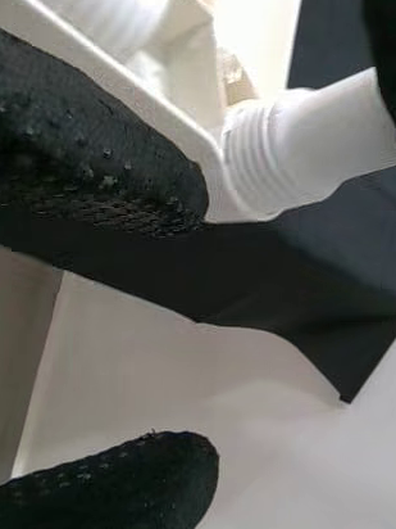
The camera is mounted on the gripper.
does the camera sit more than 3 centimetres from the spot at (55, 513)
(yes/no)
yes
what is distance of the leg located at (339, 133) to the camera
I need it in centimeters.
19.5
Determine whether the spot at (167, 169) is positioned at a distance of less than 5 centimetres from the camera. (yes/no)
no
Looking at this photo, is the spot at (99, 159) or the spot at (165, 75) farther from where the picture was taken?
spot at (165, 75)
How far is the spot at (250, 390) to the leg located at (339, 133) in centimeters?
43.8
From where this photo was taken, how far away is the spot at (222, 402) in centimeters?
60.6
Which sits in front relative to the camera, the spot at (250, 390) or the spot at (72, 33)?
spot at (72, 33)
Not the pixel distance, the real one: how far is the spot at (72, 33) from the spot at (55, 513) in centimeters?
15.1
